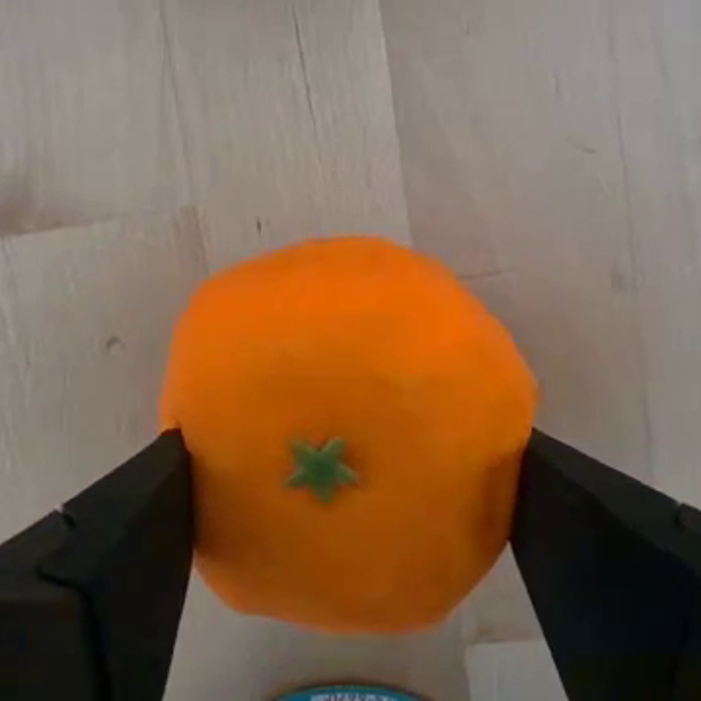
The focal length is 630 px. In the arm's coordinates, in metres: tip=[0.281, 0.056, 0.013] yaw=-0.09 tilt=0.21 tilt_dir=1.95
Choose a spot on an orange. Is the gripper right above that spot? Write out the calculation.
Orange: at (347, 427)
Going straight down, the gripper lands at: (356, 452)
Error right in the picture ≈ -0.002 m
Error up in the picture ≈ 0.009 m
Picture right, in the arm's axes = (cos(yaw), sin(yaw)) = (cos(-0.09), sin(-0.09)) = (0.996, -0.090)
Picture up, in the arm's axes = (-sin(yaw), cos(yaw)) = (0.090, 0.996)
Move = error right · picture right + error up · picture up = -0.002 · (0.996, -0.090) + 0.009 · (0.090, 0.996) = (-0.001, 0.009) m
Goal = tip + move = (0.281, 0.056) + (-0.001, 0.009) = (0.280, 0.065) m
Distance to move = √((-0.001)² + 0.009²) = 0.009 m
Lined up (within 0.02 m)? 0.009 < 0.02, so yes
